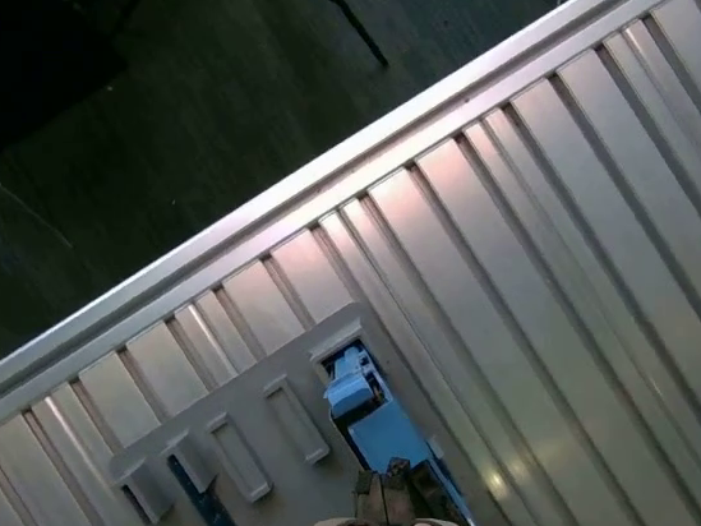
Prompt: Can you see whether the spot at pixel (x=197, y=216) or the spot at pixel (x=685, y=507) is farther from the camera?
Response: The spot at pixel (x=197, y=216)

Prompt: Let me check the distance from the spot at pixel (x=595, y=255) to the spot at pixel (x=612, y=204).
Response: 3.8 centimeters

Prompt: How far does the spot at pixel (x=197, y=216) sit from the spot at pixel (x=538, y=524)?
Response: 100.1 centimeters

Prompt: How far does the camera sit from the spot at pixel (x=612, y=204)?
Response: 35.5 centimeters

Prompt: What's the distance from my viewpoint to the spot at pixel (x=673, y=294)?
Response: 35.3 centimeters

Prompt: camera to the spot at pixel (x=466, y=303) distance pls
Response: 35.1 centimeters

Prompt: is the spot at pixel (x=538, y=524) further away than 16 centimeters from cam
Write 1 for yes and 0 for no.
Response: 1

